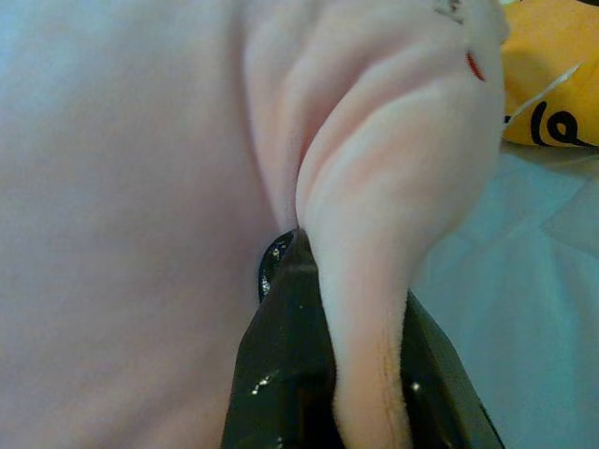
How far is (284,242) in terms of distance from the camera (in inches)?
2.99

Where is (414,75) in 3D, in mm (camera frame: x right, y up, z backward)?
(27, 34, -89)

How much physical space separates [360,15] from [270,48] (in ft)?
0.082

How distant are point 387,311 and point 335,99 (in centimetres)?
5.6

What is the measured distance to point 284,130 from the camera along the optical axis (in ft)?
0.326

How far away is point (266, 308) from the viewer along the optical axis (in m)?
0.063

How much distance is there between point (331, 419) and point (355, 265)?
2.4 cm

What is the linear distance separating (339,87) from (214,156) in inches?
1.49

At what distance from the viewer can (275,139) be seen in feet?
0.331

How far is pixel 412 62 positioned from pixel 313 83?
2.5cm

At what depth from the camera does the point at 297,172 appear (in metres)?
0.098

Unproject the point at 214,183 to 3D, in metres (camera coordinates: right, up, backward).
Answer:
(-0.022, 0.010, -0.103)

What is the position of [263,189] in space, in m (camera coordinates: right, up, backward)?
(-0.009, 0.008, -0.105)

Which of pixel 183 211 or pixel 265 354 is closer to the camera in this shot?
pixel 265 354

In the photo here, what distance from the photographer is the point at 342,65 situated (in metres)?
0.096

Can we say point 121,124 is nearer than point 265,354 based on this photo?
No

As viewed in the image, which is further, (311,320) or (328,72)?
(328,72)

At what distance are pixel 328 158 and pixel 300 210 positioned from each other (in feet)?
0.043

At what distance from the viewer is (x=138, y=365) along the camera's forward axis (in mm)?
84

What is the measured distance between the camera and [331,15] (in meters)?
0.098

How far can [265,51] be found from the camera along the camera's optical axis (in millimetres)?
103
